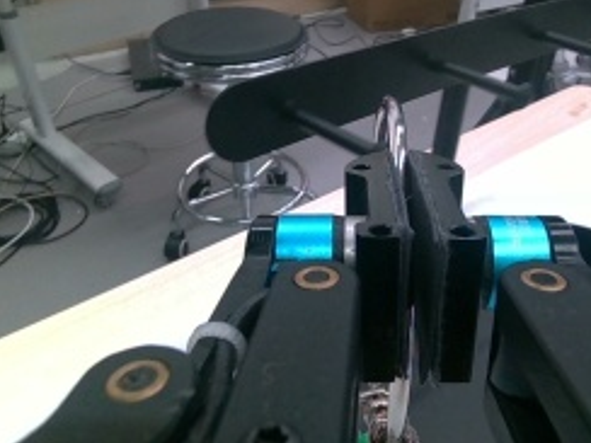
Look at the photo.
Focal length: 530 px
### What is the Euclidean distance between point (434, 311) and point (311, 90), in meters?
0.095 m

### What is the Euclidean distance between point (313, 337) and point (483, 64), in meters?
0.176 m

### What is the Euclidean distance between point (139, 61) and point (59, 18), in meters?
0.594 m

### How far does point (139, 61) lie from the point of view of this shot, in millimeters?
2142 mm

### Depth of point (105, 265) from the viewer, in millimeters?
1335 mm

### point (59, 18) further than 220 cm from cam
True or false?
false

